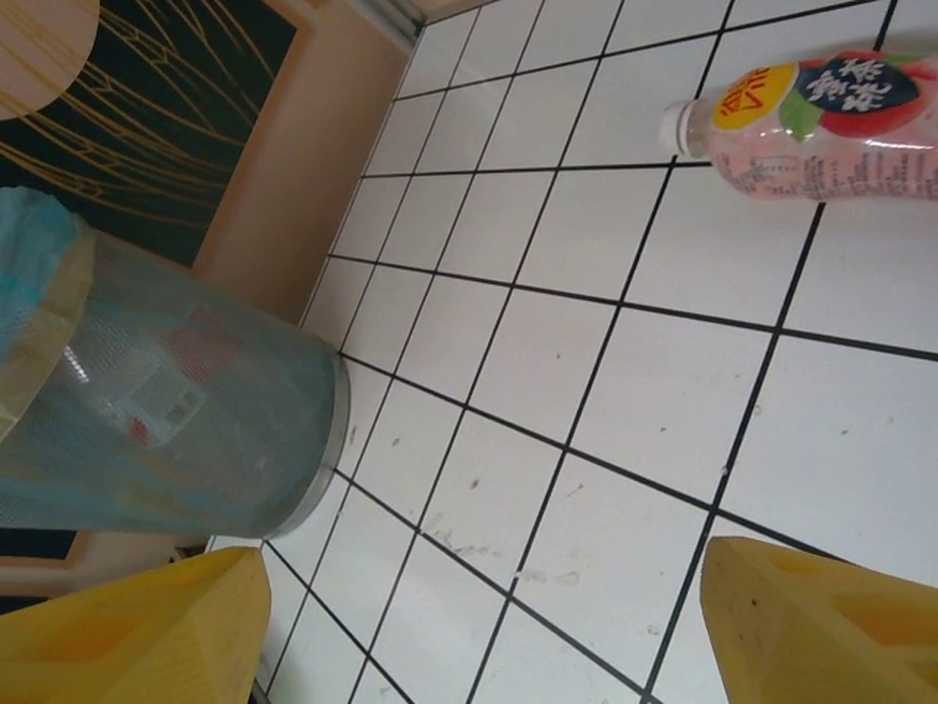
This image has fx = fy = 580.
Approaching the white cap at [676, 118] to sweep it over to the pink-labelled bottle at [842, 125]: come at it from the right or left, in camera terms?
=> left
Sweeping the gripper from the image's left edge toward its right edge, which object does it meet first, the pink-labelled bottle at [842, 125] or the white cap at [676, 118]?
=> the white cap
